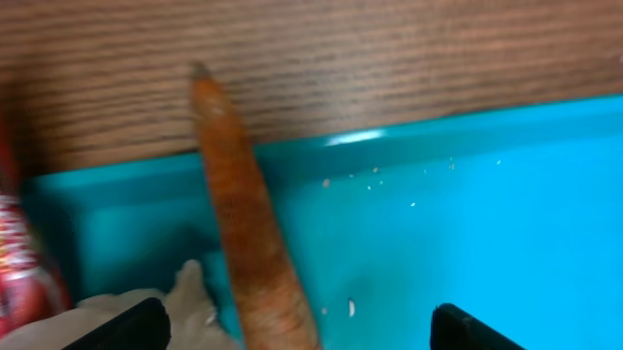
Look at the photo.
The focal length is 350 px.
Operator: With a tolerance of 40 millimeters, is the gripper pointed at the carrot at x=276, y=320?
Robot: Yes
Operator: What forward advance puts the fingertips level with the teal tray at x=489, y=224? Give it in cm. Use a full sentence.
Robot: The forward offset of the teal tray at x=489, y=224 from the gripper's fingertips along the gripper's pointing direction is 5.3 centimeters.
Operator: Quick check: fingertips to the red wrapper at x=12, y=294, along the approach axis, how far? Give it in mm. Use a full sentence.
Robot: Depth-wise, along the approach, the red wrapper at x=12, y=294 lies in front of the fingers by 8 millimeters.
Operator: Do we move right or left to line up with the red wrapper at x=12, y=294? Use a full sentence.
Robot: The red wrapper at x=12, y=294 lies to the gripper's left.
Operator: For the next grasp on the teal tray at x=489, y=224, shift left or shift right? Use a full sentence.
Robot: To grasp the teal tray at x=489, y=224, the jaws have to slide right.
